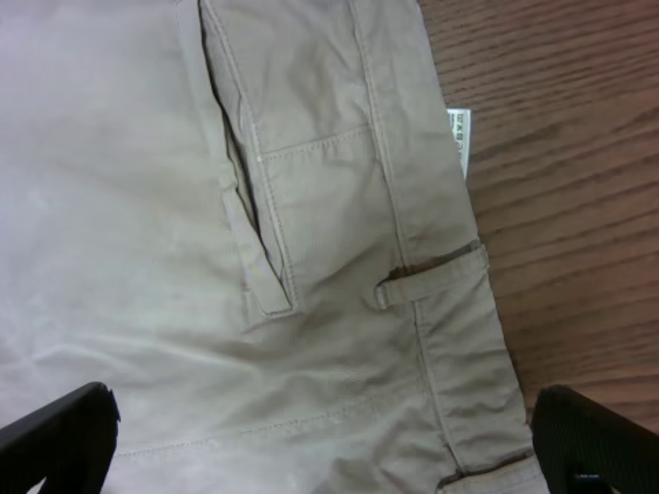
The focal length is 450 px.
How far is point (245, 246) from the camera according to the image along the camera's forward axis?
9.02 inches

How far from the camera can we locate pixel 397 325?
222mm

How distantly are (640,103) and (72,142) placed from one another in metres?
0.28

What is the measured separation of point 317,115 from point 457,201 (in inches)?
3.09

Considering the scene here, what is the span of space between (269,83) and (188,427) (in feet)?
0.62

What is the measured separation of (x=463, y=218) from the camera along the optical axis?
0.692ft

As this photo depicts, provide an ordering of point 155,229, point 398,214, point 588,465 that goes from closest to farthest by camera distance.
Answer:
1. point 588,465
2. point 398,214
3. point 155,229

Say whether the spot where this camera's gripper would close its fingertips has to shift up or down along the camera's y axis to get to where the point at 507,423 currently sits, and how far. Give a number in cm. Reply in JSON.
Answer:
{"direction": "down", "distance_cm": 5.2}

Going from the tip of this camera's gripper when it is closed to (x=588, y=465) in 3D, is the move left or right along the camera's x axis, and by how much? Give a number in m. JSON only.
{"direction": "right", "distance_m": 0.047}

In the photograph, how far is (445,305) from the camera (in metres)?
0.22

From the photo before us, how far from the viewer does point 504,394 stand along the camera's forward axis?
21.8 cm

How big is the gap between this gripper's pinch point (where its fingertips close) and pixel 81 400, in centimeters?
4.7

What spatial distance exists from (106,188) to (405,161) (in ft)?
0.52

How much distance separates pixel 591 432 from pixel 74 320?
257 mm

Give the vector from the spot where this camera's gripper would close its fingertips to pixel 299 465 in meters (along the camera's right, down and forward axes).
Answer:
(-0.015, 0.083, 0.144)

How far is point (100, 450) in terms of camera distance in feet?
0.29

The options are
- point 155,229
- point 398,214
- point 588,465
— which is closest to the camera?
point 588,465

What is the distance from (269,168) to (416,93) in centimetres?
7.9

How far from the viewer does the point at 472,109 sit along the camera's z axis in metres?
0.20

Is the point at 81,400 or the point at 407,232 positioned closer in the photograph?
the point at 81,400

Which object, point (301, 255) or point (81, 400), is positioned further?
point (301, 255)

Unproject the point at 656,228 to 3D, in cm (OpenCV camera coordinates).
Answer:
(14.6, -0.8, 19.9)

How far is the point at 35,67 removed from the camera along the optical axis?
9.28 inches

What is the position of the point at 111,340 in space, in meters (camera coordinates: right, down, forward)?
(-0.122, 0.053, 0.248)

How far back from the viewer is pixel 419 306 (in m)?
0.22

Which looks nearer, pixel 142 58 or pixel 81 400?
pixel 81 400

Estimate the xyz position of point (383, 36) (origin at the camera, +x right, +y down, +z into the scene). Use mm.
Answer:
(25, -98, 207)
